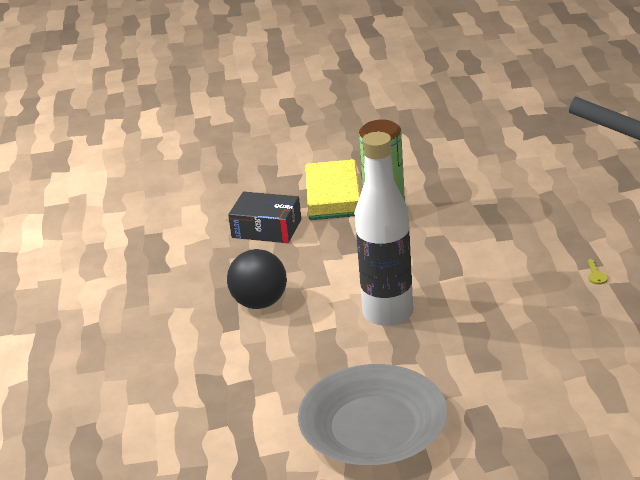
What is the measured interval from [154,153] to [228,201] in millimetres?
191

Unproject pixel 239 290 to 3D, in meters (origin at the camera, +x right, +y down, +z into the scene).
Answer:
(-0.094, 0.059, 1.423)

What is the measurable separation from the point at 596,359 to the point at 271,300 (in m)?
0.377

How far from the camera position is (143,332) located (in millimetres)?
1441

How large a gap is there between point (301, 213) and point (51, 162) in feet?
1.372

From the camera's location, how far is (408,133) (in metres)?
1.786

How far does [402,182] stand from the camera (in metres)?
1.561

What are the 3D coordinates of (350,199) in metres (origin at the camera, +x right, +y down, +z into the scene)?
(0.040, -0.053, 1.599)

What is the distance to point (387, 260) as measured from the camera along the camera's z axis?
1.362 metres

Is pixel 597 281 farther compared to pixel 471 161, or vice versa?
pixel 471 161

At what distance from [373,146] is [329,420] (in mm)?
293

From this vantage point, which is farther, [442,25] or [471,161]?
[442,25]

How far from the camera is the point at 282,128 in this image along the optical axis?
1831mm

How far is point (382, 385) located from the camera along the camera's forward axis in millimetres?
1312

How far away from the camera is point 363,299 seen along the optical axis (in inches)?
55.68

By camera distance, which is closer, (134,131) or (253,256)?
(253,256)

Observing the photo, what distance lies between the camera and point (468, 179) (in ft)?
5.465
